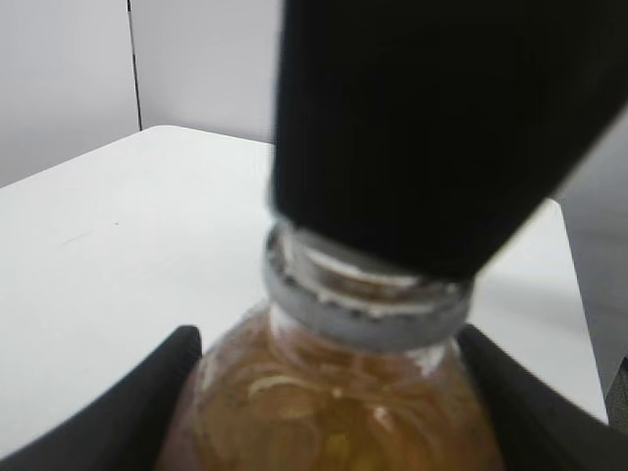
Figure out the distance from the fingertips to the bottle at pixel (340, 375).
Answer:
4.2 cm
